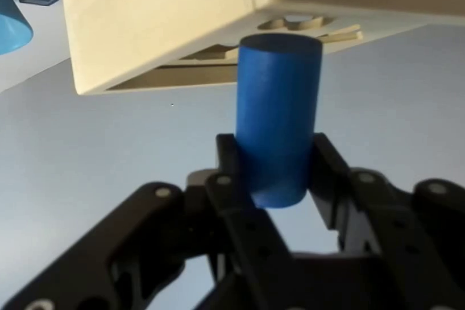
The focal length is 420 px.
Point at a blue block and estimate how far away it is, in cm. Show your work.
Pixel: (278, 96)
Edges: (235, 117), (314, 123)
Span in the image = √((314 − 235)² + (123 − 117)²) = 79 px
Actual span ≈ 2.8 cm
Depth = focal length × actual span / span in the image = 420 × 2.8 / 79 = 14.9 cm
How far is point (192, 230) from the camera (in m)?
0.120
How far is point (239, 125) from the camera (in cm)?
15.3
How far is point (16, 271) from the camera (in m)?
0.985
